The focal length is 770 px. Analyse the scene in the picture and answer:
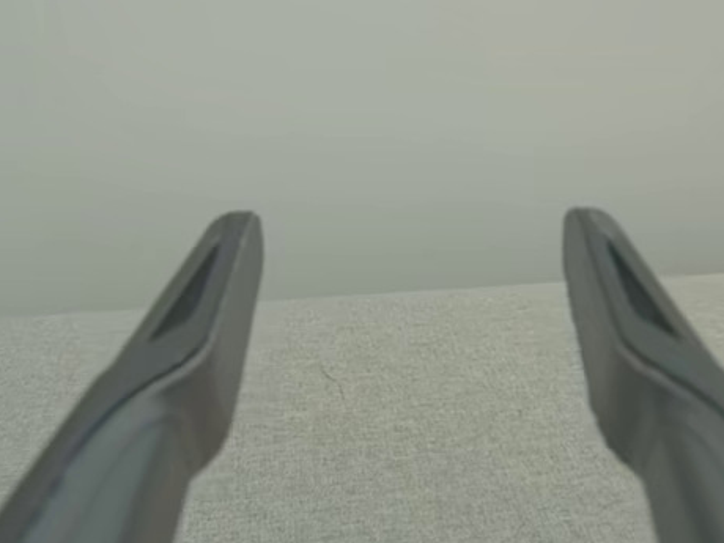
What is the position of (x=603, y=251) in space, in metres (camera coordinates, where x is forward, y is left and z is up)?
(0.098, -0.031, 0.003)

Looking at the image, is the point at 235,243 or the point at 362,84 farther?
the point at 362,84

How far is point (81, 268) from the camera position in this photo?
2.474 ft

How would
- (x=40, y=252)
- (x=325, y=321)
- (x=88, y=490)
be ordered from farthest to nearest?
(x=40, y=252)
(x=325, y=321)
(x=88, y=490)

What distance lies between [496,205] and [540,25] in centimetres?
17.4

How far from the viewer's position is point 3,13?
2.059 ft

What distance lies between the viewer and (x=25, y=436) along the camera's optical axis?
1.259 feet

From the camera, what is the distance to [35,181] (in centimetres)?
70.8

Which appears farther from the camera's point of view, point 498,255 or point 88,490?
point 498,255

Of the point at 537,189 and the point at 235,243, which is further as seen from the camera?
the point at 537,189

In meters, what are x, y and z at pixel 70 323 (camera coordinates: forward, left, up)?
(0.497, 0.184, -0.032)

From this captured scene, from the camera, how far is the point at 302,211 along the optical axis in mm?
727

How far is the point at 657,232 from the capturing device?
74.3cm

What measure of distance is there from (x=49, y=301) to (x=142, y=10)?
31.1 cm

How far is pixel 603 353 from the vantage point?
8.9cm

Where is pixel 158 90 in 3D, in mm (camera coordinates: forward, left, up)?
(664, 178, 159)

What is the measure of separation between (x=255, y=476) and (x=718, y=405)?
29.7 cm

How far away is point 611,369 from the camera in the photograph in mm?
88

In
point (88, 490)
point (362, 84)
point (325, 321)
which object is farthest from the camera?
point (362, 84)

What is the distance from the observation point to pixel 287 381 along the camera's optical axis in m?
0.414

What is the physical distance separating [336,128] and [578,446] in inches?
15.89

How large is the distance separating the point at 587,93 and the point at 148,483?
0.663 metres

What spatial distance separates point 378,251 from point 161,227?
0.208 metres
